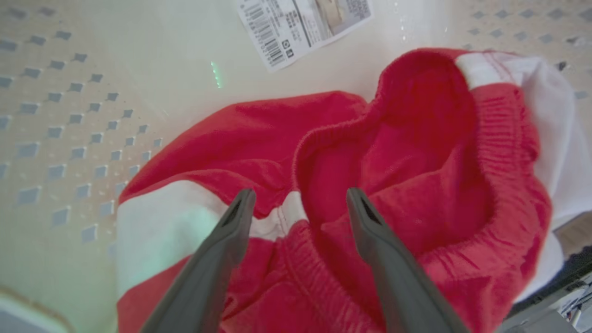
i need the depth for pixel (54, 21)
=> Measured from the camera, pixel (54, 21) is 11.3 cm away.
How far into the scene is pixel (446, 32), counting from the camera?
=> The depth of pixel (446, 32) is 16.2 cm.
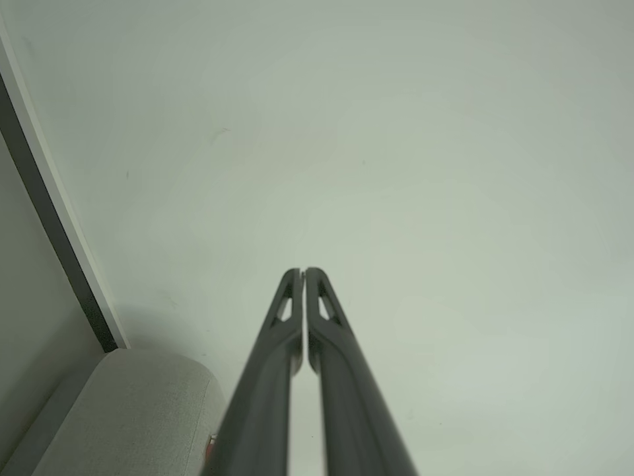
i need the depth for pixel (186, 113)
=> Measured from the camera, pixel (186, 113) is 50.9 cm away.
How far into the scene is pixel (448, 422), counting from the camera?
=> The depth of pixel (448, 422) is 101.6 cm.
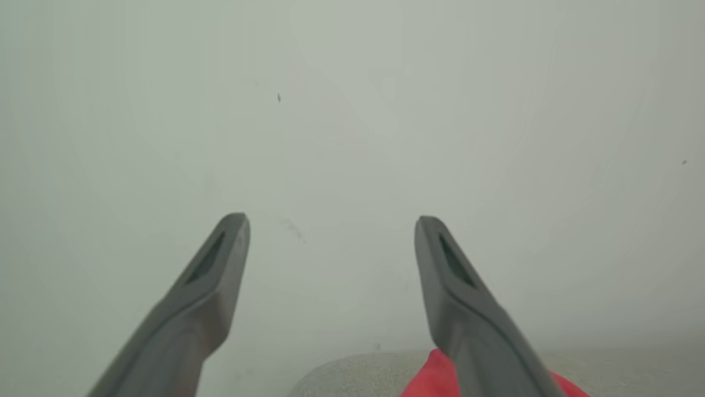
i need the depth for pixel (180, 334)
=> Measured from the camera, pixel (180, 334) is 7.2 cm away.
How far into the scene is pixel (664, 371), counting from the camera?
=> The depth of pixel (664, 371) is 42.7 cm.
